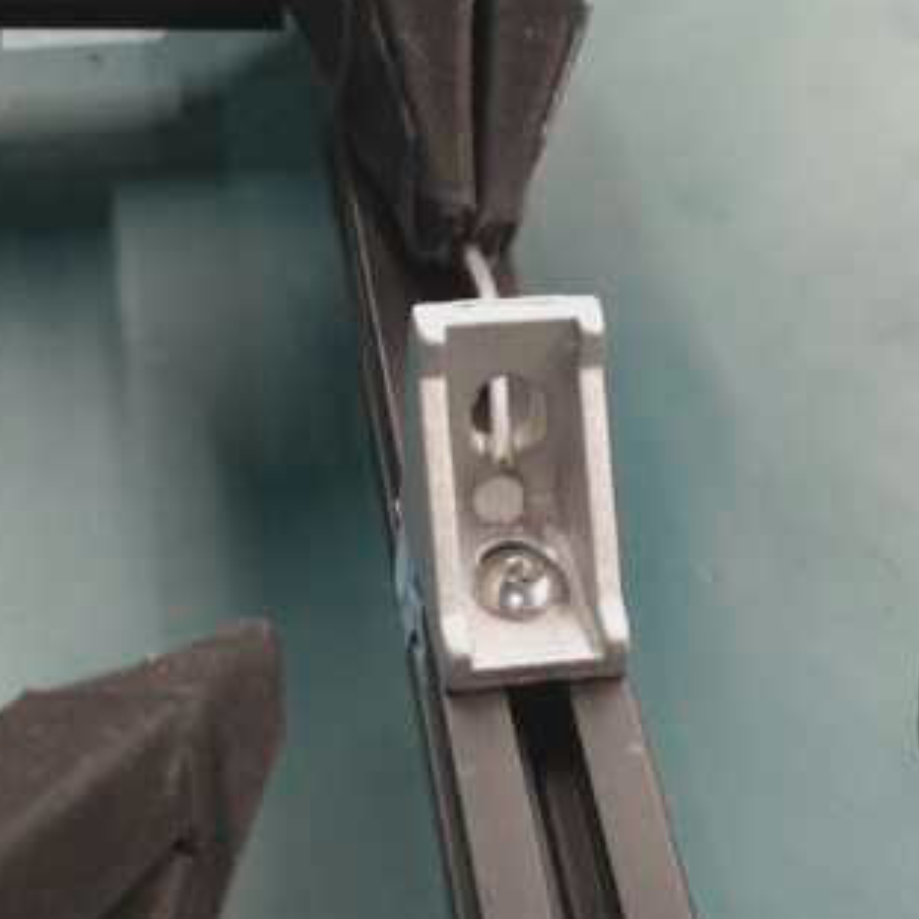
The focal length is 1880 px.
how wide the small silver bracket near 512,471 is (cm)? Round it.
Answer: roughly 2 cm
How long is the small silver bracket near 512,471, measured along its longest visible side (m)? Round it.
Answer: roughly 0.04 m
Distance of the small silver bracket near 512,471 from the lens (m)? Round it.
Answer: roughly 0.20 m
